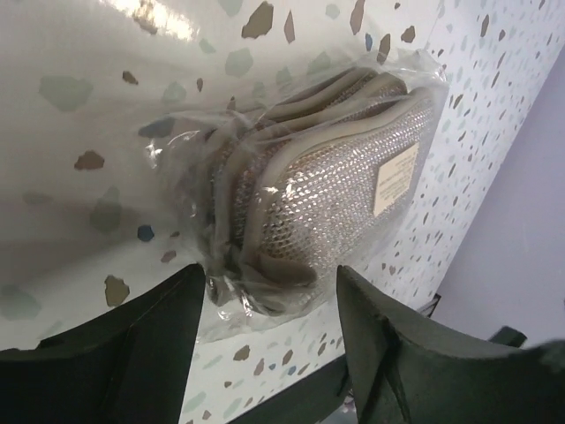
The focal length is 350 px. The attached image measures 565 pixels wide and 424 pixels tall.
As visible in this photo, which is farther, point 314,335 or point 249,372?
point 314,335

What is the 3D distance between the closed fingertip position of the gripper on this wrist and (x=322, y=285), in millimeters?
29

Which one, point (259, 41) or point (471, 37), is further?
point (471, 37)

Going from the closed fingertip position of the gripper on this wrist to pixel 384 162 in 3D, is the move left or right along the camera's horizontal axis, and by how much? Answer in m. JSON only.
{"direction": "right", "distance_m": 0.054}

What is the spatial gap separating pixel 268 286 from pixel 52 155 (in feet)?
0.297

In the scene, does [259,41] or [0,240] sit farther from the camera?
[259,41]

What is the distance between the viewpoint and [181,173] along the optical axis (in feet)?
0.515

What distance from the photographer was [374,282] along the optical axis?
41.8cm

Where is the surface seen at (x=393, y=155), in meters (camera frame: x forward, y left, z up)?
(0.169, -0.052, 0.029)

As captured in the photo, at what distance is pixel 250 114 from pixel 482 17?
0.283 metres

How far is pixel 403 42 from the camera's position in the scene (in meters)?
0.241

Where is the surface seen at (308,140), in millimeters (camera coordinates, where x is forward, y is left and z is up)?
(131, -8, 28)

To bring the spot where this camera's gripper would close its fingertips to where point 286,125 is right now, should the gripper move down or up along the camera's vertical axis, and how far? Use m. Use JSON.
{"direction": "up", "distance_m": 0.061}

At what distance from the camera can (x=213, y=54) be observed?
14.3cm

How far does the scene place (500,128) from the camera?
1.775 feet

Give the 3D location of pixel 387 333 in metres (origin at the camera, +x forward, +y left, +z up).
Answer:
(0.080, -0.023, -0.028)

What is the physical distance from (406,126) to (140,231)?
5.32 inches

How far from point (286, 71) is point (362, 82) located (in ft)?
0.128

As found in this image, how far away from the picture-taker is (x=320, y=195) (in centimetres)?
13.7

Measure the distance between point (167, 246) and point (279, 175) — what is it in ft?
0.257

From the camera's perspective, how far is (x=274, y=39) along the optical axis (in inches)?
6.37

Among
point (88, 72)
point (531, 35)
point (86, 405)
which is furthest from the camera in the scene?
point (531, 35)

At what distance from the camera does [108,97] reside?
0.122m

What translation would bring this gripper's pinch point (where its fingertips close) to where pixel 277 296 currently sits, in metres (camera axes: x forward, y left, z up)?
(-0.007, -0.004, -0.009)

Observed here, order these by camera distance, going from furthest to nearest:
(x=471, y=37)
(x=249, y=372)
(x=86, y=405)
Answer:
(x=471, y=37), (x=249, y=372), (x=86, y=405)

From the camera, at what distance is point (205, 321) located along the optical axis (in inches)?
8.50

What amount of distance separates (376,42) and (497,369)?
0.220 metres
